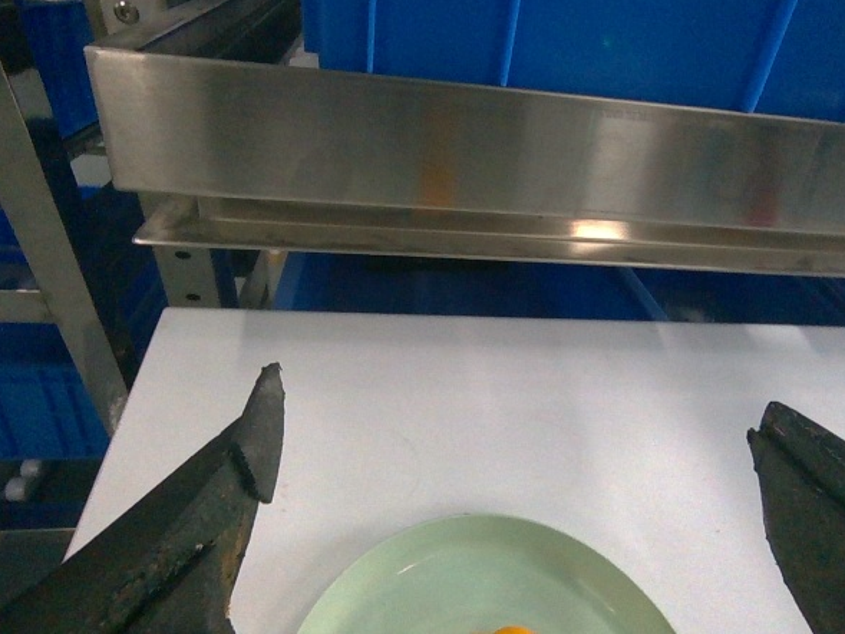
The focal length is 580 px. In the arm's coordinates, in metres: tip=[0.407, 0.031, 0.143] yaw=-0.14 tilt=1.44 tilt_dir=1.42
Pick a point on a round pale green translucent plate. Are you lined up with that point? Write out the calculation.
Round pale green translucent plate: at (472, 573)
Where the gripper would land if lowered straight down: below the image
Offset right in the image ≈ 0.018 m
Offset up in the image ≈ 0.076 m
Image right, in the arm's axes = (cos(yaw), sin(yaw)) = (cos(-0.14), sin(-0.14)) = (0.990, -0.140)
Image up, in the arm's axes = (-sin(yaw), cos(yaw)) = (0.140, 0.990)
Move = offset right × image right + offset up × image up = 0.018 × (0.990, -0.140) + 0.076 × (0.140, 0.990) = (0.028, 0.073) m
New position = tip + move = (0.407, 0.031) + (0.028, 0.073) = (0.435, 0.104) m
Distance to move = √(0.028² + 0.073²) = 0.078 m
Lined up (within 0.02 m)? 0.078 ≥ 0.02, so no
